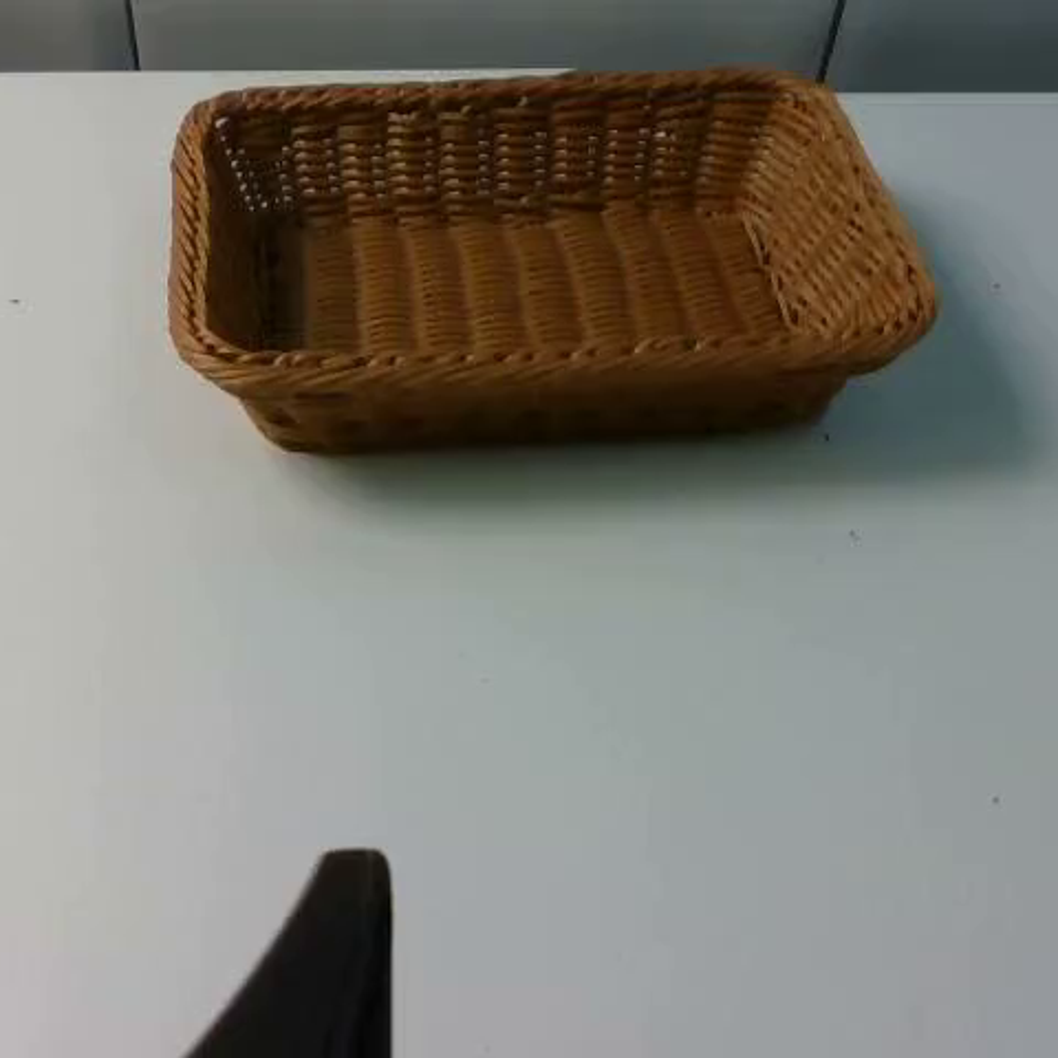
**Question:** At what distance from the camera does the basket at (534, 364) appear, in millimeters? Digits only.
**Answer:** 495

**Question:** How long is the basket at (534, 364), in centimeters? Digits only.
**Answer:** 29.7

